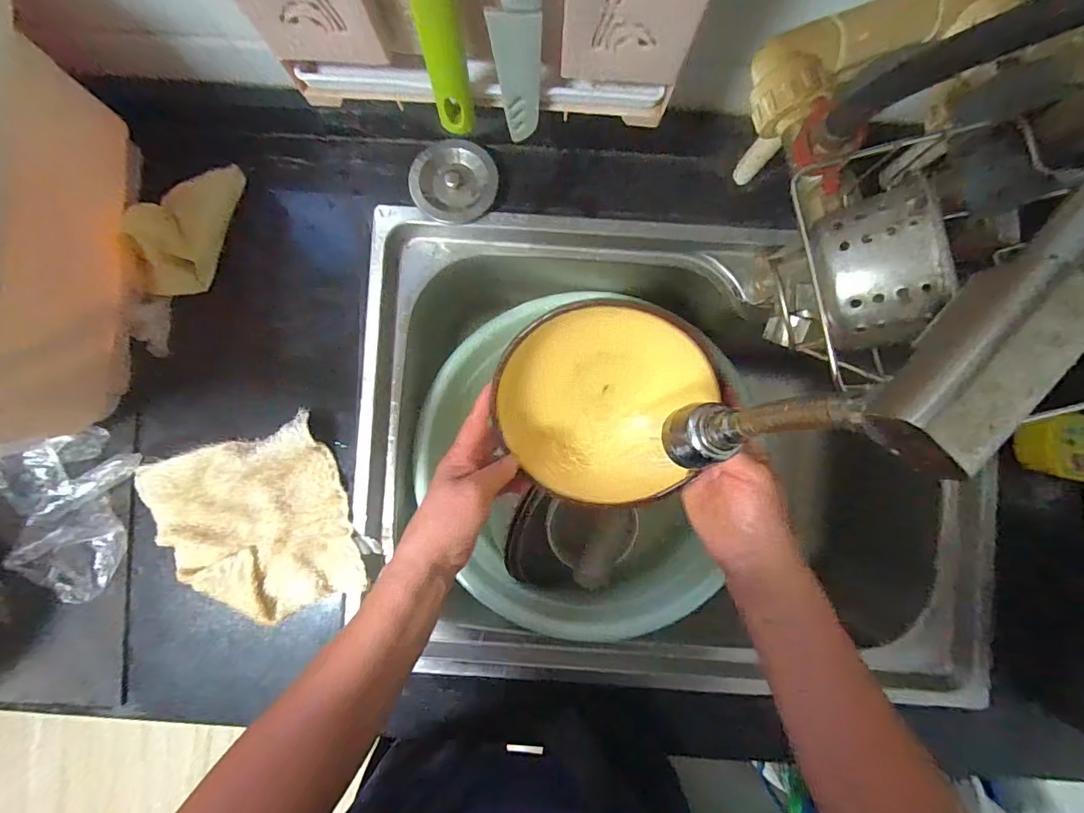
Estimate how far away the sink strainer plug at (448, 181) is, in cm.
45.3
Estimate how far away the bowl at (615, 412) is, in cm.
40.5
